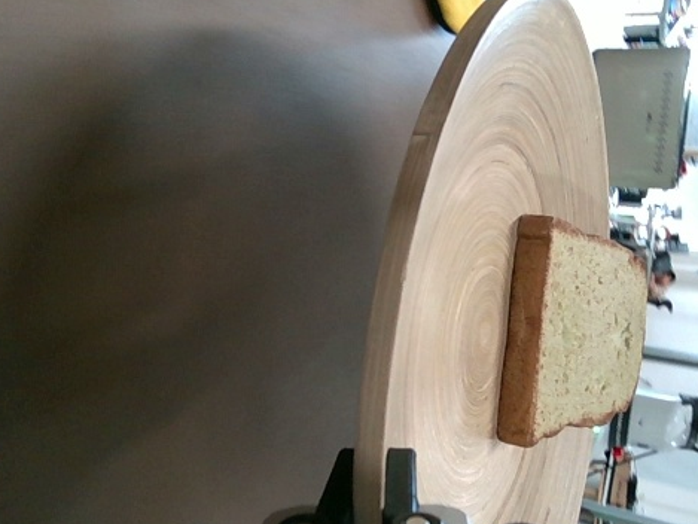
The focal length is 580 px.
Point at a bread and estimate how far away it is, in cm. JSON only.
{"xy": [578, 286], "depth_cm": 28.8}
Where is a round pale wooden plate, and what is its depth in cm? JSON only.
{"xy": [508, 142], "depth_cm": 24.2}
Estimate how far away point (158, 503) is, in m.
0.214
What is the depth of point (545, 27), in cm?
23.3
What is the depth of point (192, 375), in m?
0.223
